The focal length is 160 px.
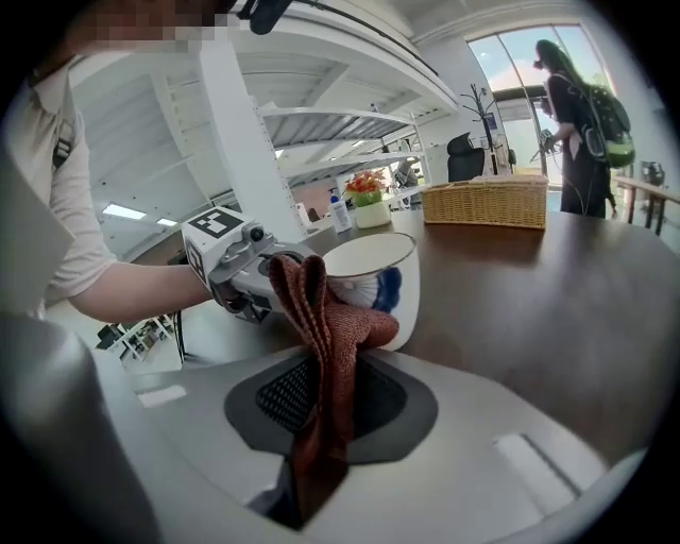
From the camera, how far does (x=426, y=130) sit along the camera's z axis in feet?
12.385

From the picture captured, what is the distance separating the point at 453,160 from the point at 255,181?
5.354 feet

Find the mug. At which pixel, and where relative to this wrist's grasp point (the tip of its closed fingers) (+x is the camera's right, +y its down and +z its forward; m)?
(377, 286), offset (0.034, -0.039, 0.003)

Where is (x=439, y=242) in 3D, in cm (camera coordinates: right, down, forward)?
(20.7, -4.9, 29.6)

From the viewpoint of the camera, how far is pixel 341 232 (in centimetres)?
64.4

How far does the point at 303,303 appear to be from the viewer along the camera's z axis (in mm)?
92

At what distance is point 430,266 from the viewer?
0.780 ft

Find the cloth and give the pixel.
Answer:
(325, 318)

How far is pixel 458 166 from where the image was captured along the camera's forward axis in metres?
1.072

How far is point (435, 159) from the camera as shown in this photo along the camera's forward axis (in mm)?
3877

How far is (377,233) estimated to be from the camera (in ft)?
1.592

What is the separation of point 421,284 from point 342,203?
0.495m

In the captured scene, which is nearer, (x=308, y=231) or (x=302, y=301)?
(x=302, y=301)

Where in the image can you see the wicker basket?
(483, 202)

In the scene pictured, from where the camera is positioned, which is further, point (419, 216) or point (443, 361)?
point (419, 216)

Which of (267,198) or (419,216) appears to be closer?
(419,216)

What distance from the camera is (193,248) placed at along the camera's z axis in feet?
0.472

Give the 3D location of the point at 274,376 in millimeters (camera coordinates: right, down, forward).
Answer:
(-29, 51, 63)

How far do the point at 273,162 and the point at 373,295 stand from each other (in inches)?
37.96

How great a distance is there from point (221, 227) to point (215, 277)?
0.207 feet
